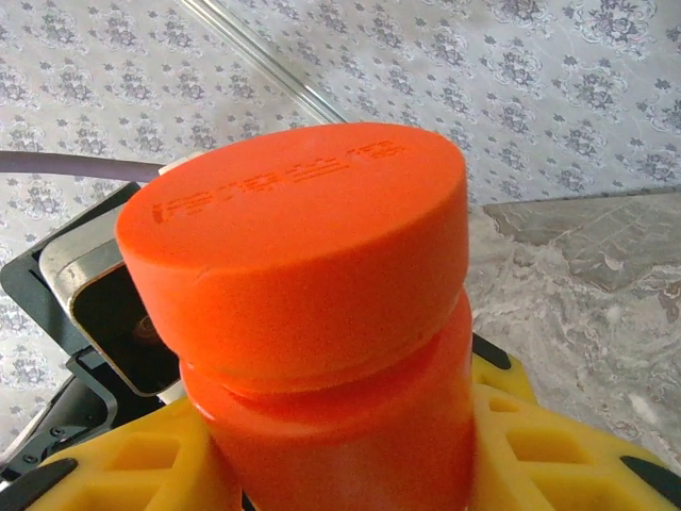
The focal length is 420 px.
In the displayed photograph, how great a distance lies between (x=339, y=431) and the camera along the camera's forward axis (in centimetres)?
5.7

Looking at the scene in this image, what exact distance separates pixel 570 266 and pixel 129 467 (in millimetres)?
587

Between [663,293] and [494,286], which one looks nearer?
[663,293]

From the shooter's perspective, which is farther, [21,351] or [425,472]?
[21,351]

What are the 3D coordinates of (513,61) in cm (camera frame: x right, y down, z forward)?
(19.4, -22.0, 46.6)

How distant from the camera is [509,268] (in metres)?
0.638

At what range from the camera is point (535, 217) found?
659mm

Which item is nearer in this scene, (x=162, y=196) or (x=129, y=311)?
(x=162, y=196)

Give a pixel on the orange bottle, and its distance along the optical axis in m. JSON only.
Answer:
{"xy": [320, 319], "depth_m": 0.049}

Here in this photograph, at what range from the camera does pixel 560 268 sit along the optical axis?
0.556 metres

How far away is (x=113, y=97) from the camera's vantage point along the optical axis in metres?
0.670

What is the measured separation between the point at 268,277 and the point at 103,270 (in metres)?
0.054

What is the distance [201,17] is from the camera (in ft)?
2.330

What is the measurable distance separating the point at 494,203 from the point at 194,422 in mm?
774

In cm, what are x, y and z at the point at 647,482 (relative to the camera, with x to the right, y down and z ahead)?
(4.1, 3.1, 5.6)

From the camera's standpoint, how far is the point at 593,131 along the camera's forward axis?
490 millimetres

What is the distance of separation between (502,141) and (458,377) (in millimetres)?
604

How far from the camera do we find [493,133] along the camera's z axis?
597 mm
